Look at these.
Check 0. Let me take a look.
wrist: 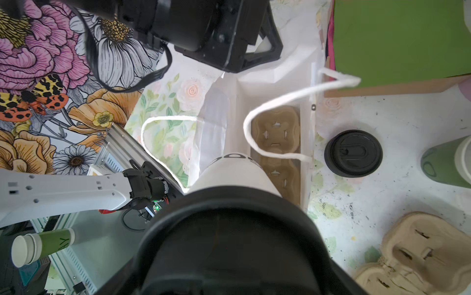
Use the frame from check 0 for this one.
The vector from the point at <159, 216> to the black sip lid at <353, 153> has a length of 0.361 m.
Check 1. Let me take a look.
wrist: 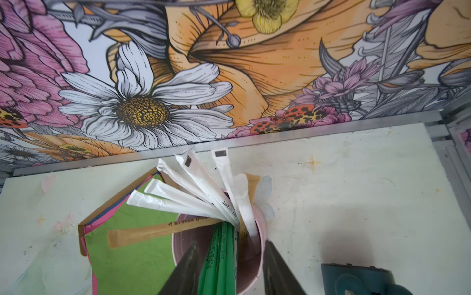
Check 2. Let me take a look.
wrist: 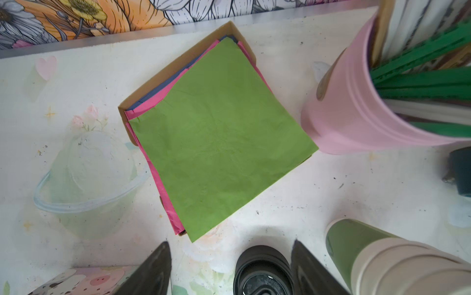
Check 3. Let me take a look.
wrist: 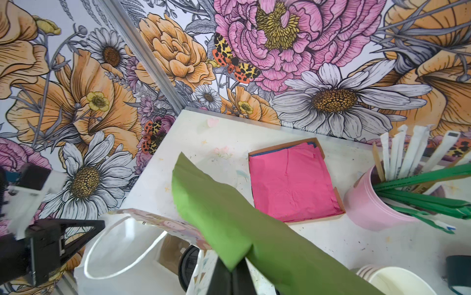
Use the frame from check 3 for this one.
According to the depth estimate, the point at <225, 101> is 0.658 m from the camera.
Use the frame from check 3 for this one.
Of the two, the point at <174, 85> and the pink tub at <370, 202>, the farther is the point at <174, 85>.
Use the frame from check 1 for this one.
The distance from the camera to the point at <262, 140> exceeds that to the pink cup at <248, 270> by 0.188 m.
